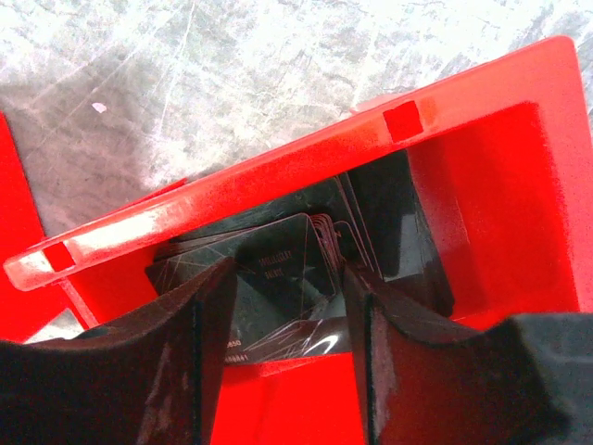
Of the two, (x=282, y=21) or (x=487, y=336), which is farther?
(x=282, y=21)

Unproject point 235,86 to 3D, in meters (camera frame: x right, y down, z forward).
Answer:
(-0.028, -0.055, 0.150)

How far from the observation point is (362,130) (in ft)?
0.28

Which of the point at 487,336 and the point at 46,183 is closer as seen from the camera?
the point at 487,336

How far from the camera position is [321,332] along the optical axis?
15.1cm

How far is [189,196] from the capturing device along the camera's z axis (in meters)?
0.09

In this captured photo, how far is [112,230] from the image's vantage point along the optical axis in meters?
0.09

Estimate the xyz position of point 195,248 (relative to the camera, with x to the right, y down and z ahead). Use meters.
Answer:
(-0.044, 0.012, 0.149)

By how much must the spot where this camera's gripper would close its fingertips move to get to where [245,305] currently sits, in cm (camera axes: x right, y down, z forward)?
(-2.1, 1.8, 0.1)

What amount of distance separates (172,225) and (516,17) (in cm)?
14.4

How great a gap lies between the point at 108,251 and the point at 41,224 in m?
0.11

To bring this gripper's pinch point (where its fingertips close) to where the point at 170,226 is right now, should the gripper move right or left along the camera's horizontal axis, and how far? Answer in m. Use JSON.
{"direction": "left", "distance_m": 0.031}

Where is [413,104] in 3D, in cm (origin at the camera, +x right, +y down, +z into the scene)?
(2.5, -2.7, 8.3)

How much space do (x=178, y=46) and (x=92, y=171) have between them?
0.07 metres

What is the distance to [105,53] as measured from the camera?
150 millimetres

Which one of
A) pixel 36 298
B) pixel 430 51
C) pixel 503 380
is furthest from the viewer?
pixel 36 298

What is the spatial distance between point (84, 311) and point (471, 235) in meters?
0.16

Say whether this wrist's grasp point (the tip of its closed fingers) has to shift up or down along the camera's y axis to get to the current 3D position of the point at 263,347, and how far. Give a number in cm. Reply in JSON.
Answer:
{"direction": "down", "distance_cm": 3.7}

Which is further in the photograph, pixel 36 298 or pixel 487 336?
pixel 36 298

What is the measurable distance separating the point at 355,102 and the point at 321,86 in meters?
0.01

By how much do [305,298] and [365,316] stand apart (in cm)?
6.4

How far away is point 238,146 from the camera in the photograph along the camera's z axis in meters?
0.16

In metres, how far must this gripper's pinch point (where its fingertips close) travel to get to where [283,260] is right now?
0.008

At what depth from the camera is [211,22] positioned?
144 millimetres

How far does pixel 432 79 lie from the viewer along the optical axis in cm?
14.4

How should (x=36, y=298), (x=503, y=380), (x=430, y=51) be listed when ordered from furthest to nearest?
(x=36, y=298), (x=430, y=51), (x=503, y=380)

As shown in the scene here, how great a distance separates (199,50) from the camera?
147 mm
